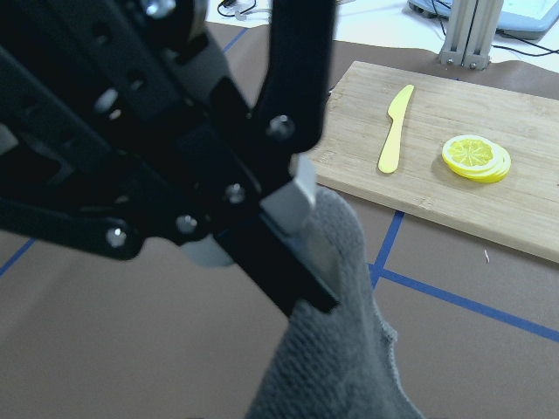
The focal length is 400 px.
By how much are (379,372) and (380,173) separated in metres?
0.356

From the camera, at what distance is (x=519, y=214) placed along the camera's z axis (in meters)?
0.419

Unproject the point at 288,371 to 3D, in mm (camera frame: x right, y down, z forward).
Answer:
(2, 47, 117)

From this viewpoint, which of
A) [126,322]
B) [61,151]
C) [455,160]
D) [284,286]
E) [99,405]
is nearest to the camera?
[61,151]

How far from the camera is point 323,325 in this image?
12.4 cm

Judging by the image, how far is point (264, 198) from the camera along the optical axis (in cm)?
10.9

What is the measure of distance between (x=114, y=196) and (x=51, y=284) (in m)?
0.427

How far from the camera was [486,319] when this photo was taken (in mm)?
371

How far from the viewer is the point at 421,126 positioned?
0.520 metres

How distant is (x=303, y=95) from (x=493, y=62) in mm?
621

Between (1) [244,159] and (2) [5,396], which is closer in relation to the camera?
(1) [244,159]

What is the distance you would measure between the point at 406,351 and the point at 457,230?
0.148 metres

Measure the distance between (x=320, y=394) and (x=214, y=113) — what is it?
8.4 cm

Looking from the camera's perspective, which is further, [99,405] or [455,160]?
[455,160]

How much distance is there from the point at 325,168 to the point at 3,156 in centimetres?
41.7

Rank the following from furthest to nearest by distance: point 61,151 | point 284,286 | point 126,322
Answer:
point 126,322
point 284,286
point 61,151

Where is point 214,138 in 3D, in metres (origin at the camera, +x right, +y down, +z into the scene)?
(-0.016, -0.017, 0.098)

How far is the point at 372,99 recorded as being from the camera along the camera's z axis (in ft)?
1.855

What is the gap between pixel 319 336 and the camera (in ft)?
0.401

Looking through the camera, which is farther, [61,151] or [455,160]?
[455,160]

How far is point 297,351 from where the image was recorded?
0.119 meters

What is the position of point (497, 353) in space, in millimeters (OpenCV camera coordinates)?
(189, 127, 352)

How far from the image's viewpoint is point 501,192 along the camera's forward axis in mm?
439
